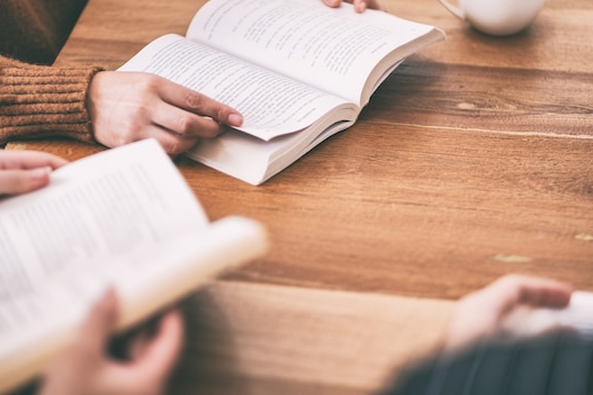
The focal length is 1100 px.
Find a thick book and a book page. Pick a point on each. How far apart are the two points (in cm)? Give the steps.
Thick book: at (281, 70), depth ≈ 88.8 cm
Book page: at (306, 36), depth ≈ 90.5 cm
Offset across the image ≈ 3.6 cm
Depth offset = 90.5 - 88.8 = 1.7 cm
Distance = √(offset across the image² + depth offset²) = √(3.6² + 1.7²) = 4.0 cm
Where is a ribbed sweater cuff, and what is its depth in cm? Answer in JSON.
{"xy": [36, 100], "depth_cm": 84.8}
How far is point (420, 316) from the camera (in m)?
0.72
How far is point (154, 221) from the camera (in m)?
0.73
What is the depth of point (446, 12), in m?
0.98
